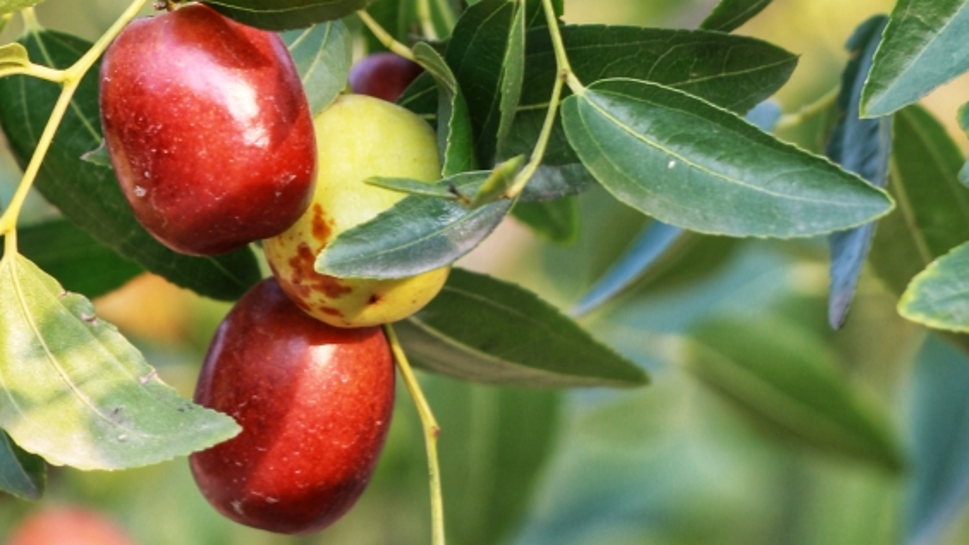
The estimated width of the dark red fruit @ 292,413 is 2.2 cm.
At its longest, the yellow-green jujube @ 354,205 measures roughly 2.6 cm.
